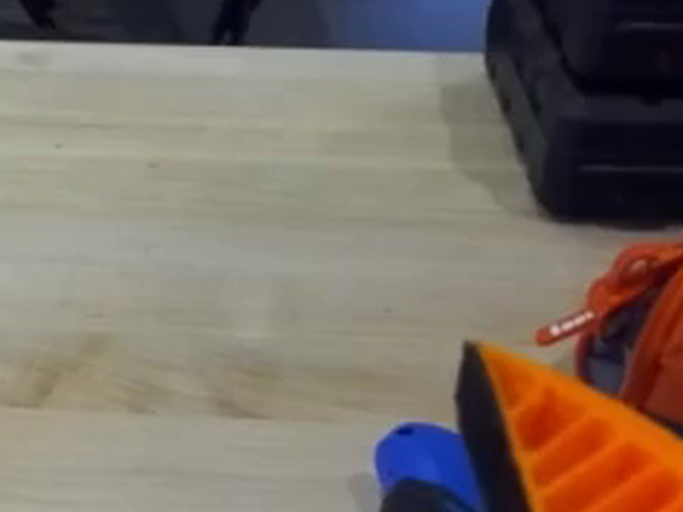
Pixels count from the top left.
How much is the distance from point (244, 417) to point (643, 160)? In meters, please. 0.22 metres
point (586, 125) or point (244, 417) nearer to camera point (244, 417)
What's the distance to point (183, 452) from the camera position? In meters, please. 0.38 metres
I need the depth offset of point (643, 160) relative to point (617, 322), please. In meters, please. 0.12 metres
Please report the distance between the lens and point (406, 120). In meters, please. 0.59 metres
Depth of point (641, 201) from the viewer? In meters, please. 0.51 metres
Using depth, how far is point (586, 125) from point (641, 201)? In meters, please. 0.05 metres
